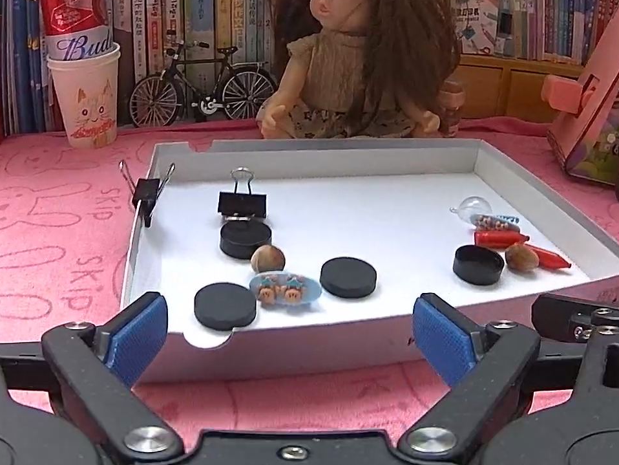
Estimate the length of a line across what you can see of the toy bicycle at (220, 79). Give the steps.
Physical size ≈ 16.0 cm
Edge pixels: (134, 87), (271, 75)
Size in pixels = √((271 − 134)² + (87 − 75)²) = 138 px
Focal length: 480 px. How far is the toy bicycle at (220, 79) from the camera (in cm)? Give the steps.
Depth = focal length × physical size ÷ size in pixels = 480 × 16.0 ÷ 138 = 55.7 cm
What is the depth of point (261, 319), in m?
0.25
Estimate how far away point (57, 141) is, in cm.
48.3
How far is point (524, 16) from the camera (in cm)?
57.7
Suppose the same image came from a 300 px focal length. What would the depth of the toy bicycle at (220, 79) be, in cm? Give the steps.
Depth = focal length × physical size ÷ size in pixels = 300 × 16.0 ÷ 138 = 34.8 cm
